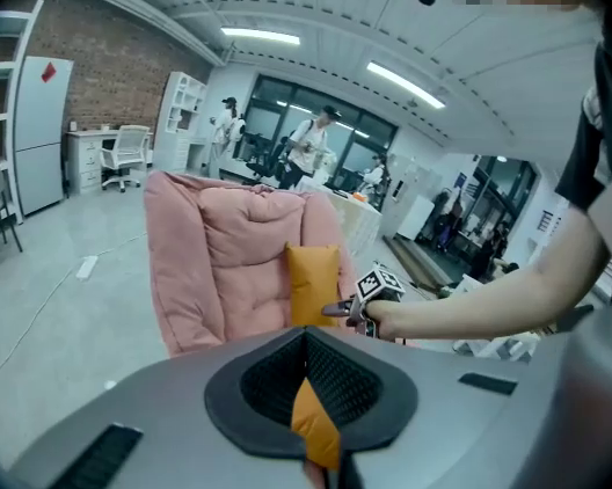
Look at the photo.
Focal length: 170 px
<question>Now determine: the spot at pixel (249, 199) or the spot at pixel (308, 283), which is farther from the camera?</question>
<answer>The spot at pixel (308, 283) is more distant.</answer>
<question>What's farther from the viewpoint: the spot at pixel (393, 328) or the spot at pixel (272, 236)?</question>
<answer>I think the spot at pixel (272, 236).</answer>
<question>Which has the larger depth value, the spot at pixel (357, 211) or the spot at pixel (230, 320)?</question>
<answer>My answer is the spot at pixel (357, 211).</answer>
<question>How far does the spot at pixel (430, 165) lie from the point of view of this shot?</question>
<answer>Looks like 346.7 centimeters.</answer>
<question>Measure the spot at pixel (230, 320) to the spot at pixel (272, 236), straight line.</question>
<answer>Approximately 27.2 centimeters.</answer>
